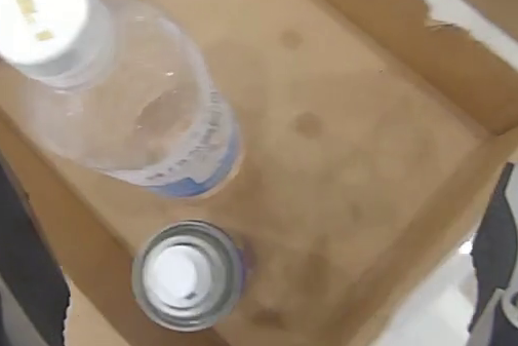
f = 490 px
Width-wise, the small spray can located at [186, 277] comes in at 0.045 m.
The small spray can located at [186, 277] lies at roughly 0.185 m from the camera.
